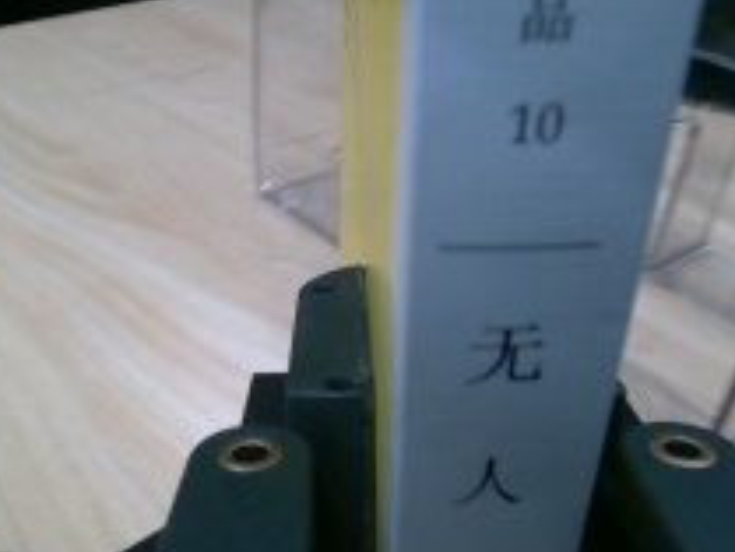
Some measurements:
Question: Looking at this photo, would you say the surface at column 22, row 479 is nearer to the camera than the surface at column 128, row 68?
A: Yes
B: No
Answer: A

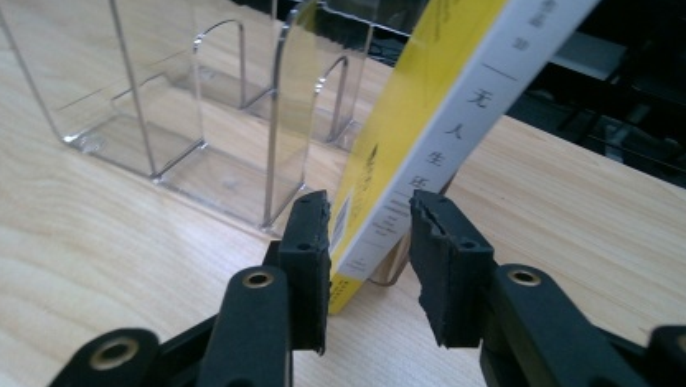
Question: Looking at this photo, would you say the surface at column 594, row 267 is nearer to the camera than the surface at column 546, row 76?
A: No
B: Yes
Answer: B

